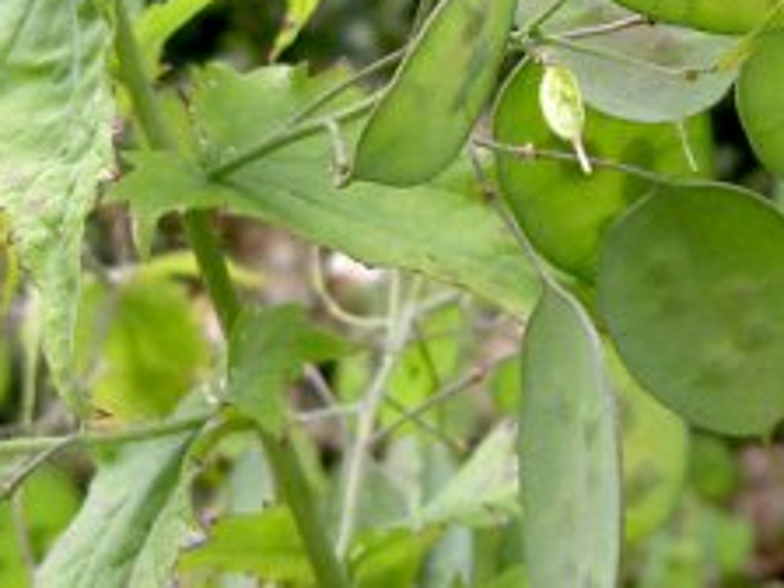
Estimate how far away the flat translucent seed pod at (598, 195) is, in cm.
30.4
